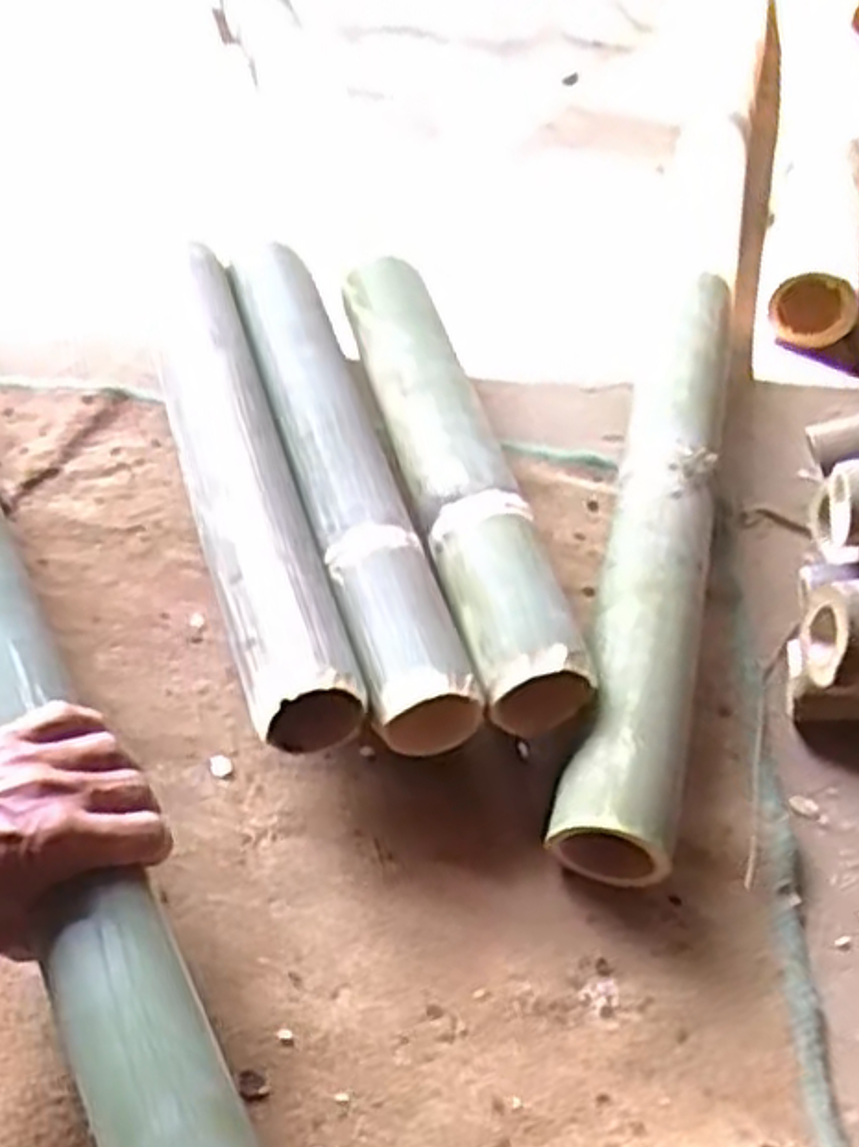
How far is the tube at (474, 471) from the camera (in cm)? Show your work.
Edges: (383, 258), (556, 729)
Actual size ≈ 33.7 cm
Apparent size = sqrt((556 - 383)^2 + (729 - 258)^2) = 502 px
Focal length ≈ 1140 px
Depth = focal length * actual size / apparent size = 1140 * 33.7 / 502 = 76.5 cm
